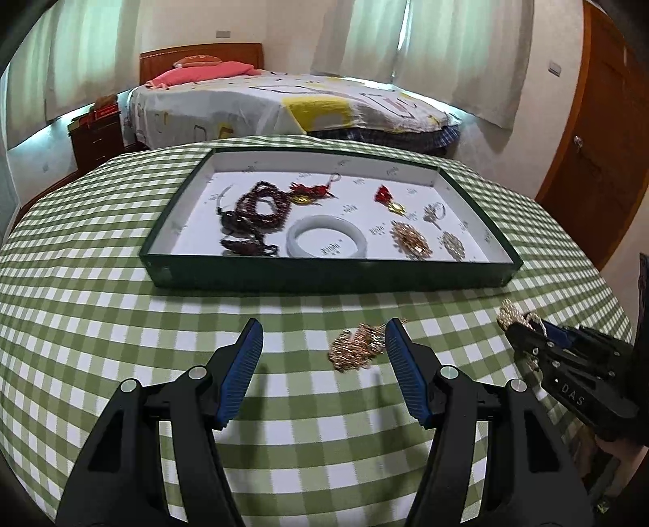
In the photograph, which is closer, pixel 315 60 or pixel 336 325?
pixel 336 325

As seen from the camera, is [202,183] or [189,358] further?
[202,183]

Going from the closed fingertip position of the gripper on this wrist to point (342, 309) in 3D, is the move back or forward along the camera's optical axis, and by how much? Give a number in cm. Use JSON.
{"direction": "forward", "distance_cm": 4.3}

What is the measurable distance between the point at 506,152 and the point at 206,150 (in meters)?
1.727

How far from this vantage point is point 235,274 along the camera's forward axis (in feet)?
0.516

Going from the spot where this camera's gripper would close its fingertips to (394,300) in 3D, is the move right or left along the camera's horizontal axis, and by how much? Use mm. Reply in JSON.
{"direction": "right", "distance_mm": 54}

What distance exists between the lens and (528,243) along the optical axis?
0.966ft

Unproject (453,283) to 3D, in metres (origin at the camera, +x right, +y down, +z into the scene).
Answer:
(0.109, 0.019, 0.193)

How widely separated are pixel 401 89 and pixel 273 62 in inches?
60.64

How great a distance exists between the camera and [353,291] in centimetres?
18.3

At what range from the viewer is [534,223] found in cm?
36.4

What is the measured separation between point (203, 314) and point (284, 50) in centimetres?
279.1

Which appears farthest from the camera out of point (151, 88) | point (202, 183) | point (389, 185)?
point (151, 88)

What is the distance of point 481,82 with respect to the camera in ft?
3.363

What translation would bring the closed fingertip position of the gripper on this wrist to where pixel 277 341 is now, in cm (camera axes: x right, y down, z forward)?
(-3.0, 1.5, 2.0)

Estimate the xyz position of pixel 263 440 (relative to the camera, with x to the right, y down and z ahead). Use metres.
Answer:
(-0.032, 0.094, 0.104)

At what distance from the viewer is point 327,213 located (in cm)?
25.7

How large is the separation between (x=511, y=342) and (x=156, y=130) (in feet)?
5.031

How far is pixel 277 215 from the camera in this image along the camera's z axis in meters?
0.230

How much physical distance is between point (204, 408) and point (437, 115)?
5.048ft

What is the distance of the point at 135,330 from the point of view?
13.3 cm

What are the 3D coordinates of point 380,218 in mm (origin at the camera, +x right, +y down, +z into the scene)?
(60, -47, 263)

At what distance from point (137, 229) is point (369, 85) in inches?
76.07

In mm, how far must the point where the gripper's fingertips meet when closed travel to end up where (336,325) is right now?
35

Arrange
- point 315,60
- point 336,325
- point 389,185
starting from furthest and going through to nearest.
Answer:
point 315,60 → point 389,185 → point 336,325

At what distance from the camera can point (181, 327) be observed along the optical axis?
0.471ft

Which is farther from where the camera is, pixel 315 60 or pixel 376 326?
pixel 315 60
